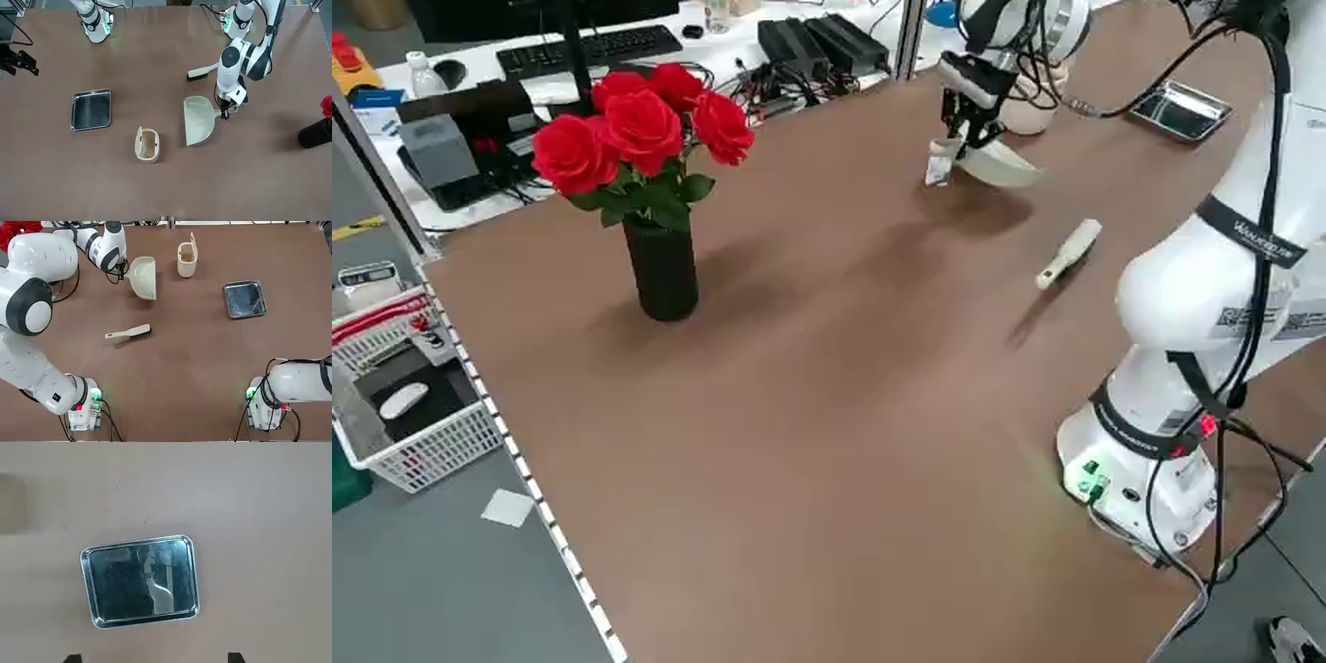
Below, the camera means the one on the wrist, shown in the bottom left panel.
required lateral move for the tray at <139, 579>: Left
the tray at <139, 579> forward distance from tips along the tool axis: 17 in
